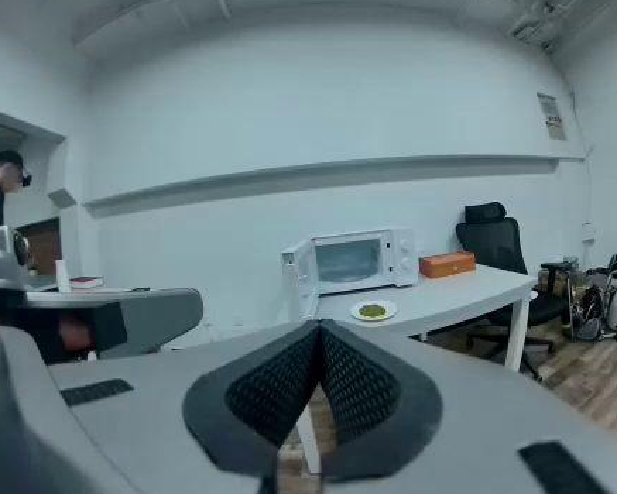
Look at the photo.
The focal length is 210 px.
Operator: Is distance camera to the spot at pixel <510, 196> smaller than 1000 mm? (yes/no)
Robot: no
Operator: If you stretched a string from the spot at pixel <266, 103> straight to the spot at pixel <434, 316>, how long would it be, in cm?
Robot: The 3D distance between the spot at pixel <266, 103> and the spot at pixel <434, 316> comes to 163.8 cm.
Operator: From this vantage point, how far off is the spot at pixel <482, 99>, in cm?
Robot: The z-distance from the camera to the spot at pixel <482, 99> is 126.2 cm.
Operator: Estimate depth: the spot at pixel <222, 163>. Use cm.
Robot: The estimated depth of the spot at pixel <222, 163> from the camera is 140.1 cm.
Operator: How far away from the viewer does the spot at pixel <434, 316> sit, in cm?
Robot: In this image, the depth of the spot at pixel <434, 316> is roughly 60.6 cm.
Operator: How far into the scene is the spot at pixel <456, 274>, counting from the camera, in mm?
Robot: The depth of the spot at pixel <456, 274> is 881 mm.
